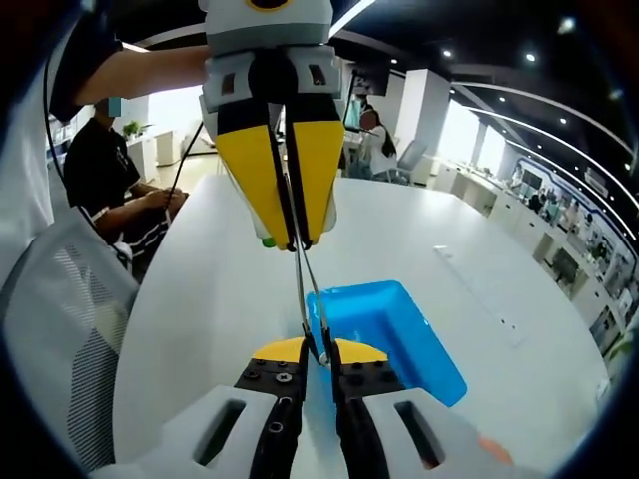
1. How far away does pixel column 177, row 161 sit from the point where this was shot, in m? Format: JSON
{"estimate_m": 3.078}
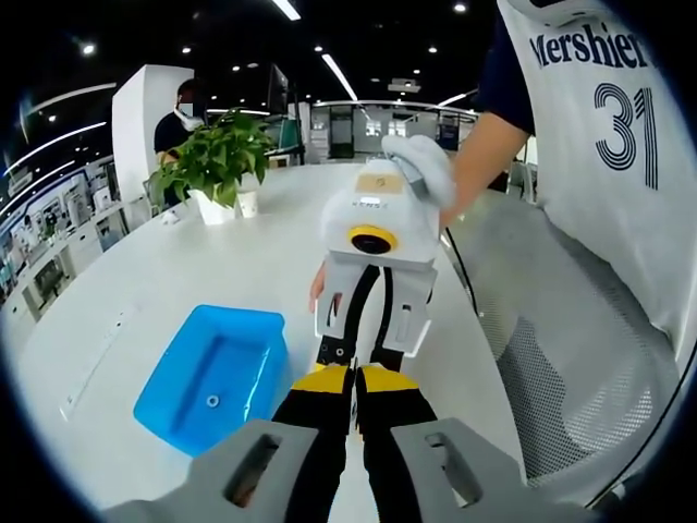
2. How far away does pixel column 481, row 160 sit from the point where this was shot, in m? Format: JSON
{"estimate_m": 0.203}
